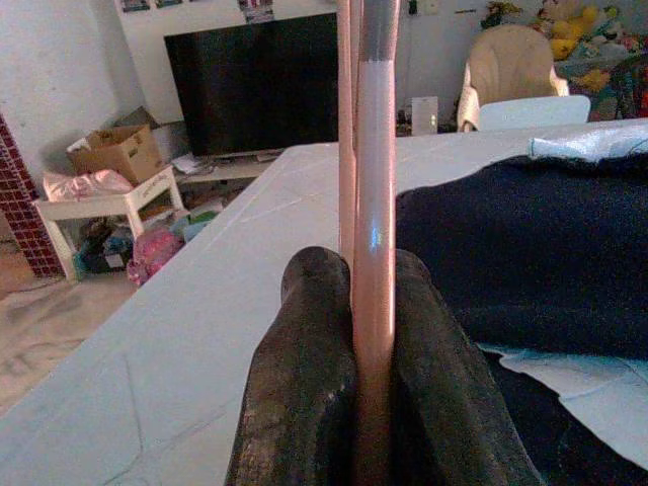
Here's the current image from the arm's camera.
camera depth of the point at (190, 335) (mm): 278
sensor-to-point at (254, 190) distance (mm): 556
camera-nearest of the point at (372, 276) and the point at (619, 449): point at (372, 276)
